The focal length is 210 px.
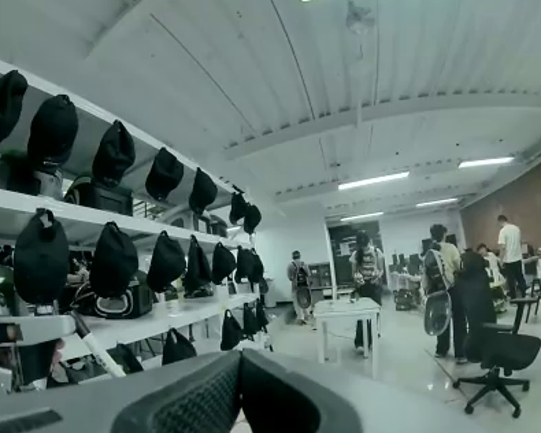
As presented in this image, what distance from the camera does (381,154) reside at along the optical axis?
10.984 ft

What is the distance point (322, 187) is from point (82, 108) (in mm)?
4158

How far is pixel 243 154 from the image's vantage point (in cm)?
265.9

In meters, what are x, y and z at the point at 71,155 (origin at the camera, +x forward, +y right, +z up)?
(0.733, -0.934, 0.339)

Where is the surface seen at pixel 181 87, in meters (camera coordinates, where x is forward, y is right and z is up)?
(1.689, -0.774, 1.224)

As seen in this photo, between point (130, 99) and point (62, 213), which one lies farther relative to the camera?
point (130, 99)

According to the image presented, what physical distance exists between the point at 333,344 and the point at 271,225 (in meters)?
3.04

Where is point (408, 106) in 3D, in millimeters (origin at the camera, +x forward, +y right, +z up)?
(2096, 1578, 1283)

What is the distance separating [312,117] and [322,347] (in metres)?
2.49

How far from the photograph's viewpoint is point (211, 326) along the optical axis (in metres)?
1.70

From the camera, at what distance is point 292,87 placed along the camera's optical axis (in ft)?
6.40

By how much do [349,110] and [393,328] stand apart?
130.58 inches

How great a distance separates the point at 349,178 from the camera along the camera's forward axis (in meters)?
4.23

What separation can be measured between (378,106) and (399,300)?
3919mm

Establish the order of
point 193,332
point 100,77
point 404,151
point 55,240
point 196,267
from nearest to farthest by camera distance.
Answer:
1. point 55,240
2. point 196,267
3. point 100,77
4. point 193,332
5. point 404,151

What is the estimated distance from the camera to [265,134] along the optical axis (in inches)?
102.62

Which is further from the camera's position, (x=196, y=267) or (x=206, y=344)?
(x=206, y=344)

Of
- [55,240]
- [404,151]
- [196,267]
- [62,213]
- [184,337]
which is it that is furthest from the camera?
[404,151]

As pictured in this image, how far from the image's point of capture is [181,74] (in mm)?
1564

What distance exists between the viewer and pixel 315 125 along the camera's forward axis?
7.914ft

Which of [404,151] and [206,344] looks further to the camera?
[404,151]

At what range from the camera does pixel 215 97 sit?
1.92m

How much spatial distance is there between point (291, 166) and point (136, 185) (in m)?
2.69
